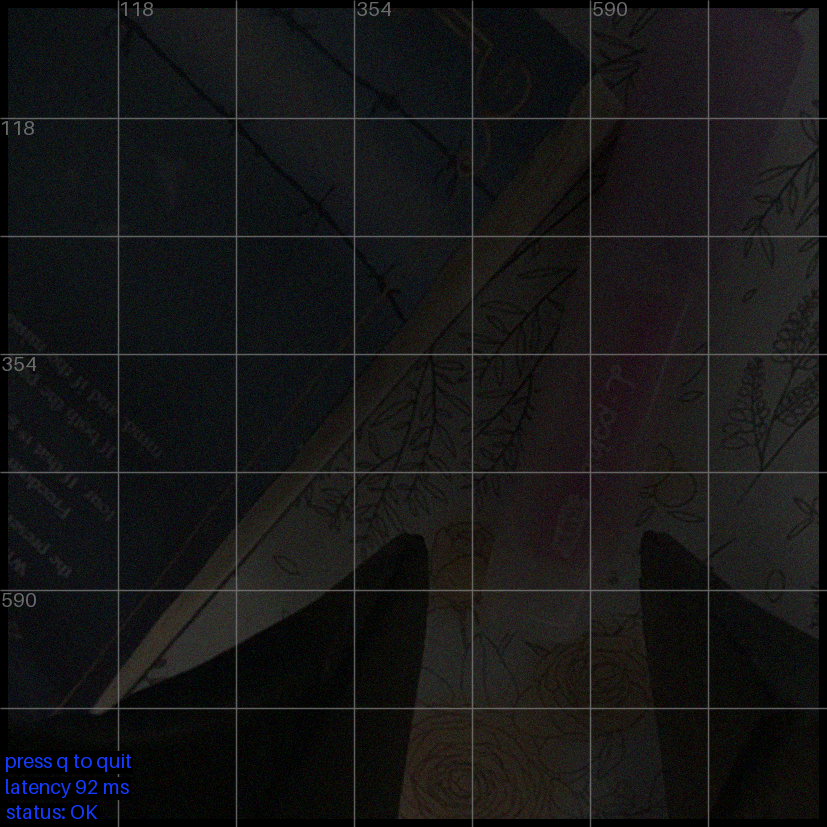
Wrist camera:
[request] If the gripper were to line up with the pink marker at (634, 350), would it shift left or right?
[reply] right
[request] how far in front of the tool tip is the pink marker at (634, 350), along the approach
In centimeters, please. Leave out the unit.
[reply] 2.1
